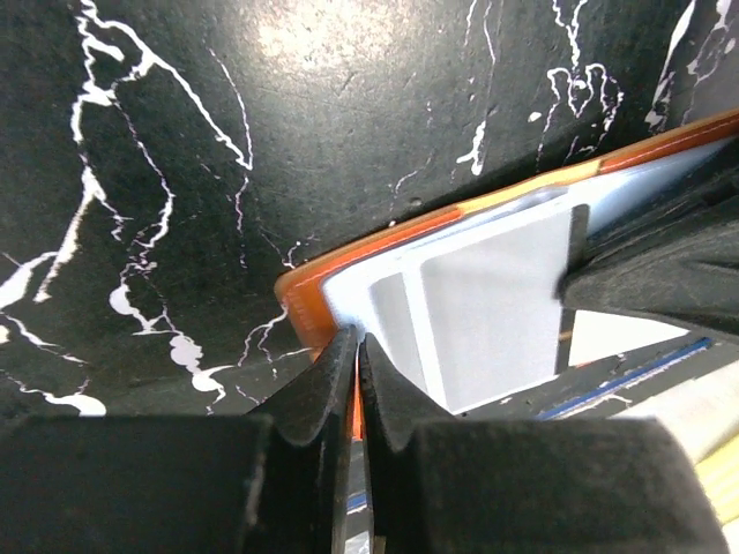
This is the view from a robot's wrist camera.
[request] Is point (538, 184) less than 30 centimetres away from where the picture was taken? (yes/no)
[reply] Yes.
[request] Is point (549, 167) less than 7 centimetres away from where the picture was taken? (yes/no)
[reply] No.
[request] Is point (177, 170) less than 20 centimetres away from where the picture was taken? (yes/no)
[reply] Yes.
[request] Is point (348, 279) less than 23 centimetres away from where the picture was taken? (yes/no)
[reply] Yes.
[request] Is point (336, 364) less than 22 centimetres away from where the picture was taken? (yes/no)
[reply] Yes.
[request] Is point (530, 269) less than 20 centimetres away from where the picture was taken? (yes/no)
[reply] Yes.
